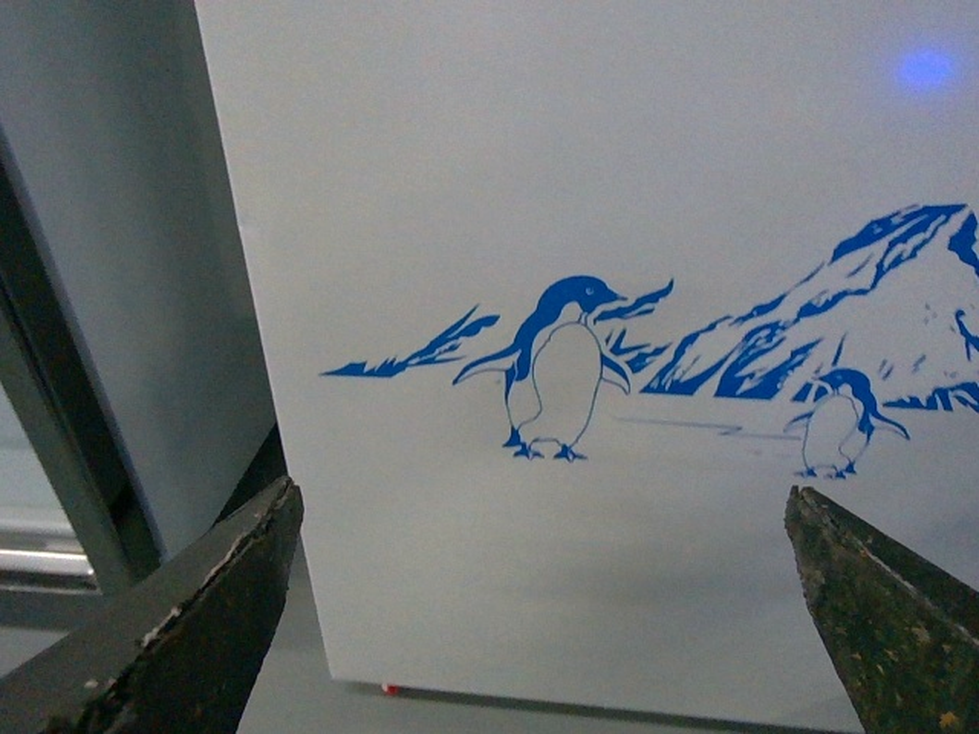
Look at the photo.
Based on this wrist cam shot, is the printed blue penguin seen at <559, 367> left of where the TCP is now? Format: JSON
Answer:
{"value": false}
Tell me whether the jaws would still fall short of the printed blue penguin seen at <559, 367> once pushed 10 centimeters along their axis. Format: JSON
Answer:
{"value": true}
